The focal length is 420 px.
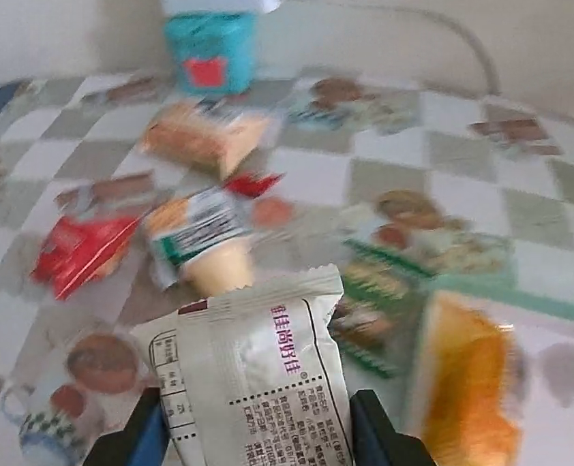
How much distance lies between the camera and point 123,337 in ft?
0.807

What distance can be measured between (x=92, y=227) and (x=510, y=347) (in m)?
0.256

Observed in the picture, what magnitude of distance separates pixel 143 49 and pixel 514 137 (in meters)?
0.427

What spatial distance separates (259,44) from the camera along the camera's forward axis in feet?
1.452

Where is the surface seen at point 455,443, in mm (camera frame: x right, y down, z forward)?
(80, 95, 166)

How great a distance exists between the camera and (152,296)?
0.266 m

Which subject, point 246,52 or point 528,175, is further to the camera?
point 246,52

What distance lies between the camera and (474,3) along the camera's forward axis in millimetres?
358

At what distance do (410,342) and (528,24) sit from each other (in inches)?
14.37

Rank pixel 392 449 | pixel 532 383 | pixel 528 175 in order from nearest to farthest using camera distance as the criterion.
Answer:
1. pixel 392 449
2. pixel 532 383
3. pixel 528 175

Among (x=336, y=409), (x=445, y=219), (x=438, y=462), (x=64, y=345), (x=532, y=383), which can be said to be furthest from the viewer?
(x=445, y=219)

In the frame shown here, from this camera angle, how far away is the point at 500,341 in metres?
0.192

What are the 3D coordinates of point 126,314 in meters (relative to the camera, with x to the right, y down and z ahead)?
(-0.105, 0.052, 0.256)

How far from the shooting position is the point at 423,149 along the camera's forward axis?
357 millimetres

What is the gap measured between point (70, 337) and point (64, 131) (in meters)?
0.256

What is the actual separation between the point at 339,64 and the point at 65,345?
38.9cm

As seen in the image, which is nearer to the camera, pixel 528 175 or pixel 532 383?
pixel 532 383

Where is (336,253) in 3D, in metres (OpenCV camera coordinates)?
(0.034, 0.014, 0.284)

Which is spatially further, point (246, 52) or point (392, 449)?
point (246, 52)

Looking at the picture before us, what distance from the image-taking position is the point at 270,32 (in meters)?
0.429

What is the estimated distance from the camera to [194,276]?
242 mm

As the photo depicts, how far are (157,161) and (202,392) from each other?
285mm

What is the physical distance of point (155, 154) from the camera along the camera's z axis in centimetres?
36.0
